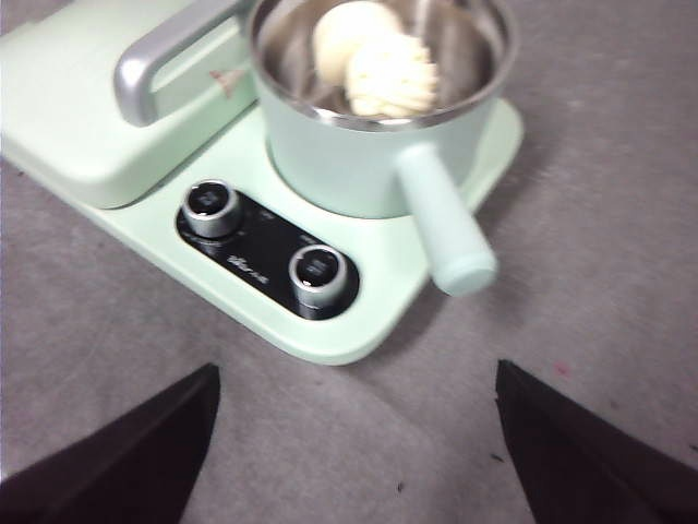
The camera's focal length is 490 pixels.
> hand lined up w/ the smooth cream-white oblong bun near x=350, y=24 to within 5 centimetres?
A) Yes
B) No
B
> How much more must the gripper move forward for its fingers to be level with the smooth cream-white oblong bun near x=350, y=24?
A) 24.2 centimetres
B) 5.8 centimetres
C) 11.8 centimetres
A
